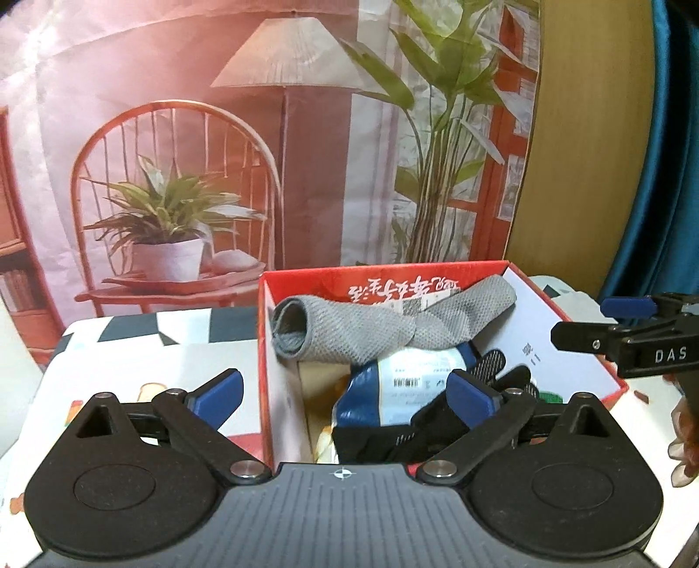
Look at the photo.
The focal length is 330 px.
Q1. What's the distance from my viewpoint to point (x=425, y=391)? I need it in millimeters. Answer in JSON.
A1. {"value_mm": 283}

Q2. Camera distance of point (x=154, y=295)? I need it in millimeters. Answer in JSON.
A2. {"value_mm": 578}

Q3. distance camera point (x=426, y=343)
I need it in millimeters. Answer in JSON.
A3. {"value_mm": 330}

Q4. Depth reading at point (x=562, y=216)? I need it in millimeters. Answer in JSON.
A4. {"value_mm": 639}

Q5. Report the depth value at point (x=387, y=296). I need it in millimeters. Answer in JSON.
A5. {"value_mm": 362}

